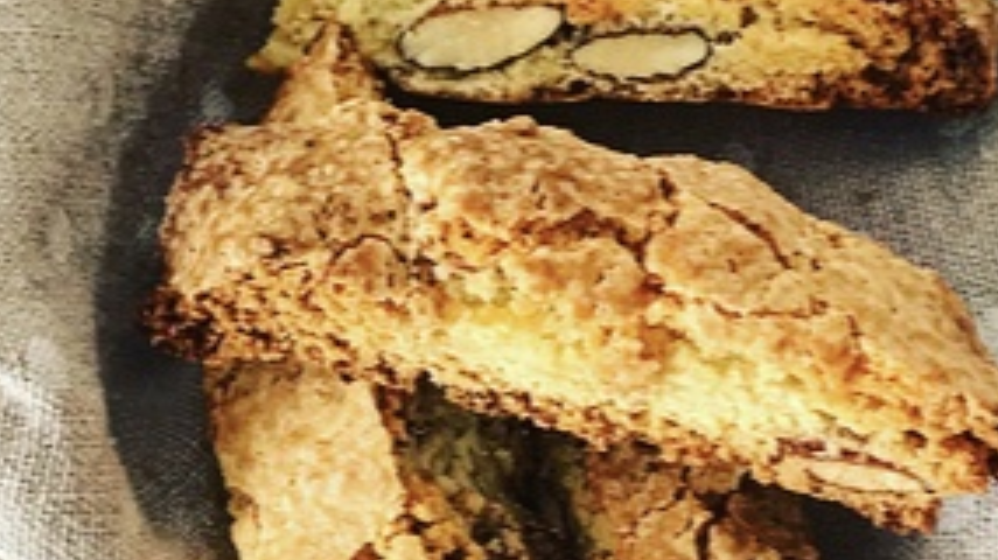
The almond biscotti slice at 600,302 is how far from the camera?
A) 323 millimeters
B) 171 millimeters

A

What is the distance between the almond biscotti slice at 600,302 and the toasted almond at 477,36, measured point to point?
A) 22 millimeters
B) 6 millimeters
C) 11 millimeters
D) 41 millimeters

D

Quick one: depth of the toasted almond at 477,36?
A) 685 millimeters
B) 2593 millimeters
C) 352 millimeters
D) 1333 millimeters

C

